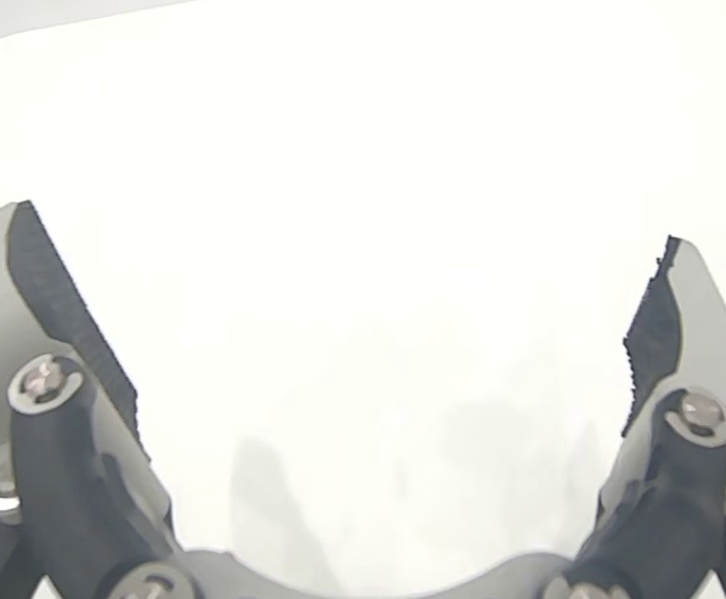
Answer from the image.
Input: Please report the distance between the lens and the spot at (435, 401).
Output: It's roughly 8.7 inches from the lens.
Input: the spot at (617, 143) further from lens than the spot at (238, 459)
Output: yes
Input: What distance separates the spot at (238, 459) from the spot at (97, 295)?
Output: Just about 3.8 inches.
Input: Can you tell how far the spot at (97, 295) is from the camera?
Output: It's about 9.9 inches away.
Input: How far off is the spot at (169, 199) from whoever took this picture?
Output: About 10.6 inches.
